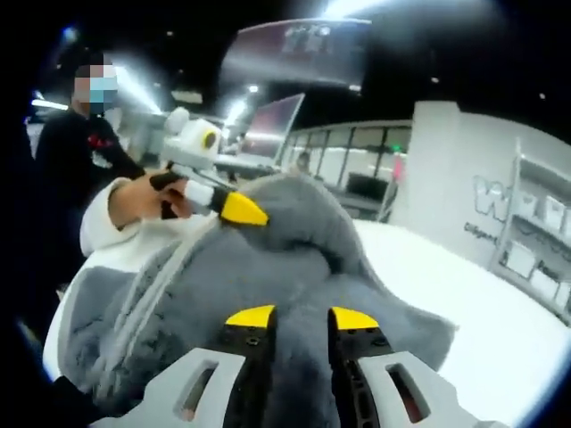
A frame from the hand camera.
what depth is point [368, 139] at Roughly 3.60 meters.
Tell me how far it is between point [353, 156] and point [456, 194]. roughly 2.51 meters
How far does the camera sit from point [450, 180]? It's about 1.89 meters away.
